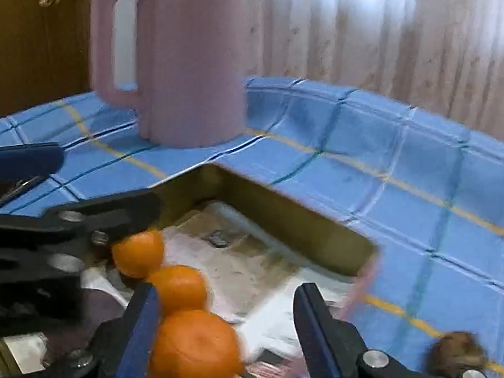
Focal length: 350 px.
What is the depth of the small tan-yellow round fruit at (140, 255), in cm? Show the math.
True span ~ 3.3 cm
Edge pixels: (115, 264), (164, 248)
Apparent span = sqrt((164 - 115)**2 + (264 - 248)**2) = 52 px
Distance from the camera = focal length * true span / apparent span = 350 * 3.3 / 52 = 22.2 cm
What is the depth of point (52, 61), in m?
0.90
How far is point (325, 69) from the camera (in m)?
1.09
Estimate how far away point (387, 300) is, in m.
0.21
